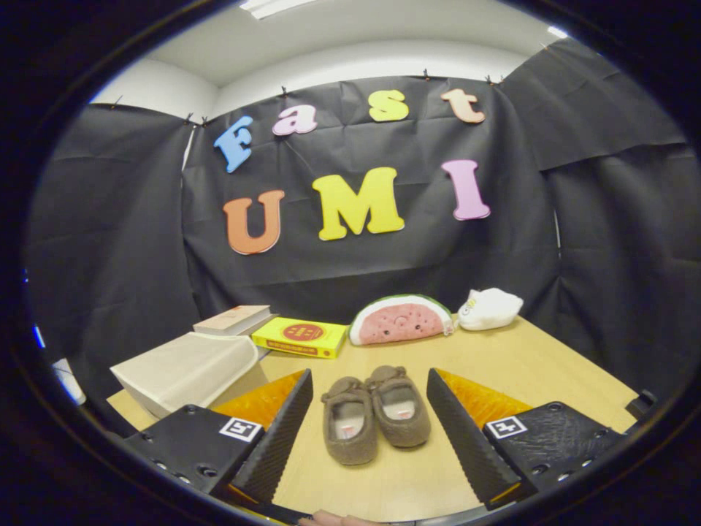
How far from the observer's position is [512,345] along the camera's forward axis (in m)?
0.442

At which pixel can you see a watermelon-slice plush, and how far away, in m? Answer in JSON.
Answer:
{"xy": [401, 320], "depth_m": 0.617}

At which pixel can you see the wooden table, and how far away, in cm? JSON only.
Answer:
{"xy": [530, 365], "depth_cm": 34.0}

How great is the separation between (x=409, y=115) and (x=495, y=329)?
1.110 m

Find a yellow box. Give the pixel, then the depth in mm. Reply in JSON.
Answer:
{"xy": [300, 337], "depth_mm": 634}

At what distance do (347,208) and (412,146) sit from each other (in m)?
0.440

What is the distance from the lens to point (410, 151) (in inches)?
35.68

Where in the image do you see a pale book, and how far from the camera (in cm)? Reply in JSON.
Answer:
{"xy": [234, 319], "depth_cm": 69.0}

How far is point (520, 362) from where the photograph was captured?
36.7 centimetres

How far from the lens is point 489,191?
83.8cm

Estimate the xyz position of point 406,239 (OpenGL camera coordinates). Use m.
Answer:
(0.221, 0.109, -0.918)

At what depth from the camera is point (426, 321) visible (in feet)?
2.000

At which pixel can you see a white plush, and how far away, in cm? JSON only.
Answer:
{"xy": [488, 308], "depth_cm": 54.7}

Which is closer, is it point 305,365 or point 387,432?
point 387,432

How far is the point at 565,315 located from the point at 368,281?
0.942m

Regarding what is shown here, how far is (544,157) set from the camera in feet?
2.220

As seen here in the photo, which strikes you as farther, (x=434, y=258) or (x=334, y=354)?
(x=434, y=258)

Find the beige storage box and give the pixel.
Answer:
[190,369]

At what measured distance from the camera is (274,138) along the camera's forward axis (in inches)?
39.91

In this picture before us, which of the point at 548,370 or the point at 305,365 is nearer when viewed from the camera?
the point at 548,370

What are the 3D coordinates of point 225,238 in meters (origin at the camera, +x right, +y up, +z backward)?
(-0.637, 0.142, -1.064)

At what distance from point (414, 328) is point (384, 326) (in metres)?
0.084

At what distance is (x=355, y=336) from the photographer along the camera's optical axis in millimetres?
636
